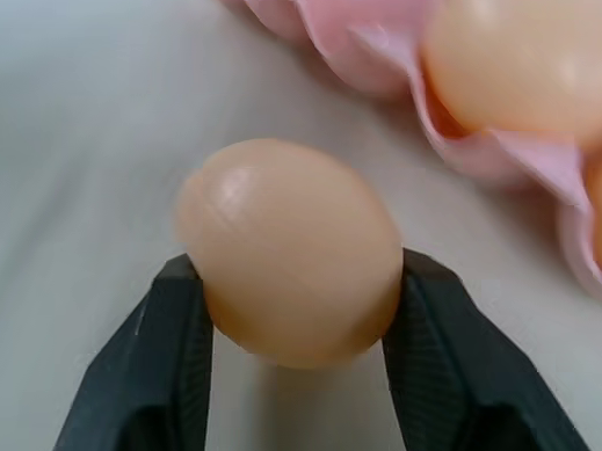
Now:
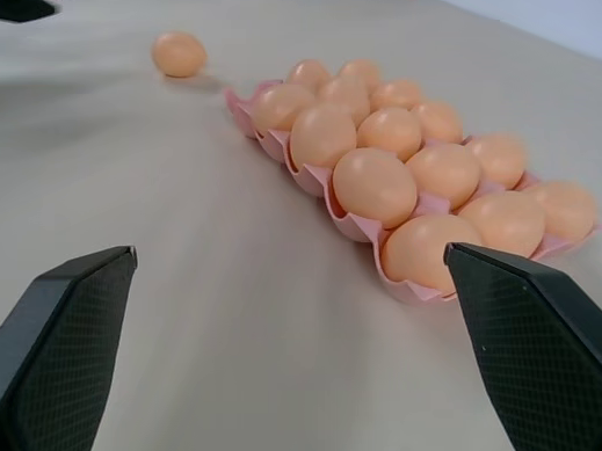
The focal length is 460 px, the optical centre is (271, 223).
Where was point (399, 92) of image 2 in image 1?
out of view
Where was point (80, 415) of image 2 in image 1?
on the gripper
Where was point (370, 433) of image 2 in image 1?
out of view
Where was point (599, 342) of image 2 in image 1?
on the gripper
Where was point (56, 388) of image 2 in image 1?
on the gripper
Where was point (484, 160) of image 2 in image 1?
out of view
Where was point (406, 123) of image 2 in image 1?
out of view
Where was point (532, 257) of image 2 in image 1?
out of view
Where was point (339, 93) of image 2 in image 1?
out of view
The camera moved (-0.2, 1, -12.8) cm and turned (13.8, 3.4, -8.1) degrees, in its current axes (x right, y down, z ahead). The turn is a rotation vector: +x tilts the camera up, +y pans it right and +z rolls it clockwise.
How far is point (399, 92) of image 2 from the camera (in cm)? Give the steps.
Same point in image 1: out of view, so can't triangulate
Estimated depth: about 34.4 cm
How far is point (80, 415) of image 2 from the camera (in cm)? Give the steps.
Same point in image 1: it moves with the camera, so can't triangulate
Estimated depth: about 7.2 cm
